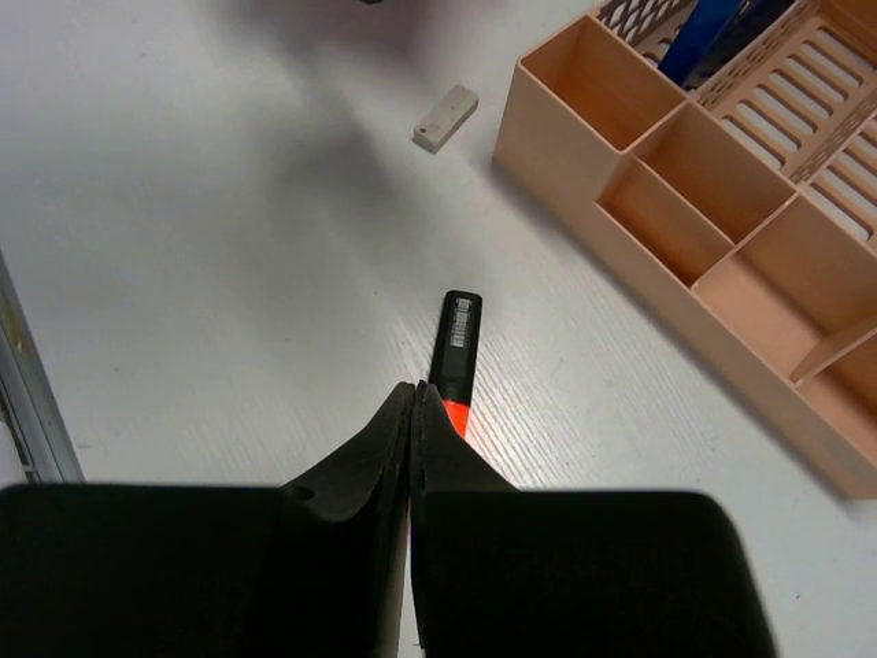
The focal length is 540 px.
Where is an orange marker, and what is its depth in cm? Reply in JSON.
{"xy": [452, 373], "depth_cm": 31.9}
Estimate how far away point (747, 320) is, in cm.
33.5
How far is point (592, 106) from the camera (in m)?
0.36
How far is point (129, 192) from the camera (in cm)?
35.9
